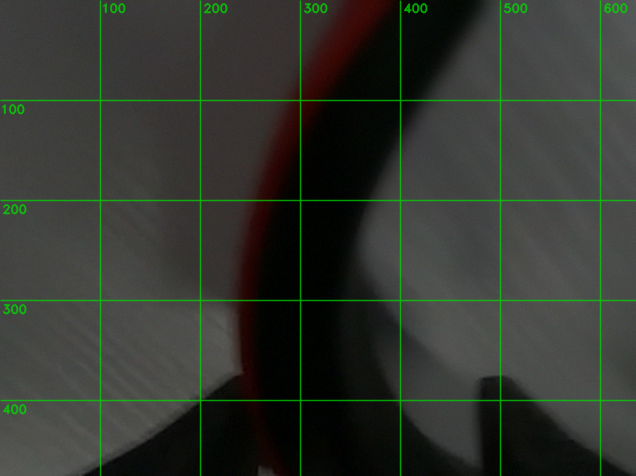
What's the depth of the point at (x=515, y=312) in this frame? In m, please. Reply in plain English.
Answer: The point at (x=515, y=312) lies at roughly 0.160 meters from the camera.
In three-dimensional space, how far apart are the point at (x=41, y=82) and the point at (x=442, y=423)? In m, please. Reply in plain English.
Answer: Between the point at (x=41, y=82) and the point at (x=442, y=423), the distance is 0.100 meters.
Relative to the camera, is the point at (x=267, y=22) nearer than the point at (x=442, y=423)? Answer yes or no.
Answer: Yes
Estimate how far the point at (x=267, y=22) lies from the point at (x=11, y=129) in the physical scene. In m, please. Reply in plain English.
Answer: The point at (x=267, y=22) lies at a distance from the point at (x=11, y=129) of about 0.046 meters.
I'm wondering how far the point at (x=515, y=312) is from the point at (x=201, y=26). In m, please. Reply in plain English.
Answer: As the crow flies, the point at (x=201, y=26) to the point at (x=515, y=312) is 0.078 meters.
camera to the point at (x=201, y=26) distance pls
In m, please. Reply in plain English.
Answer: The estimated depth of the point at (x=201, y=26) from the camera is 0.137 meters.
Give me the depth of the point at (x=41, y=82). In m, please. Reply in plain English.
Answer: The distance from the camera to the point at (x=41, y=82) comes out to 0.141 meters.
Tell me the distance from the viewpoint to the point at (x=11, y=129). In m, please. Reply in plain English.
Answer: The point at (x=11, y=129) appears at a camera distance of 0.145 meters.
